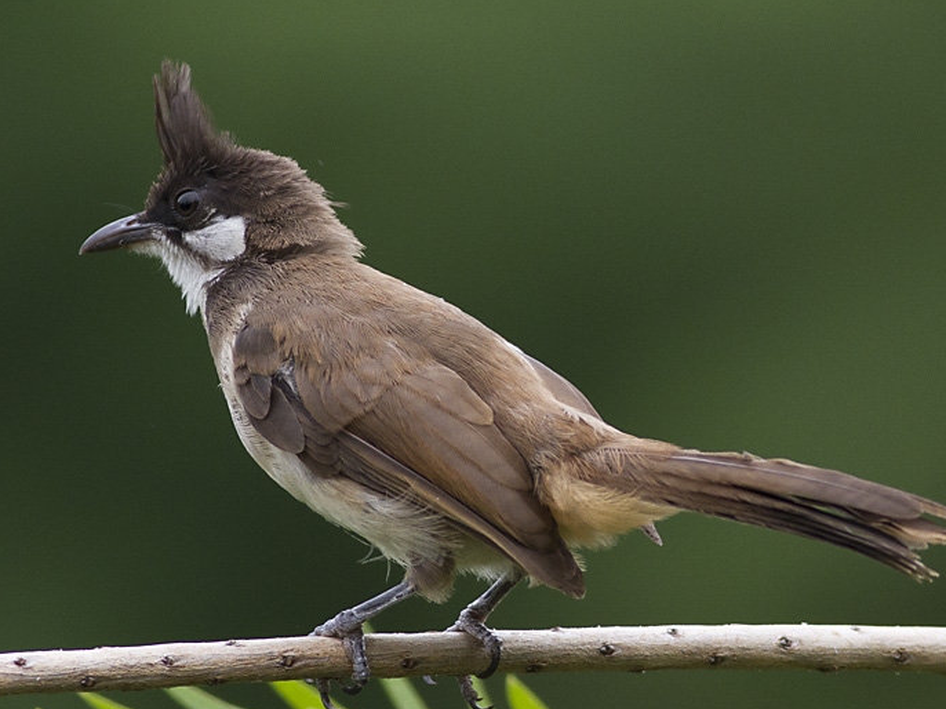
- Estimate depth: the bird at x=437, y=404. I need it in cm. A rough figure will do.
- 49 cm
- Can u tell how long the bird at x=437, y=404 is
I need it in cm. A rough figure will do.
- 19 cm
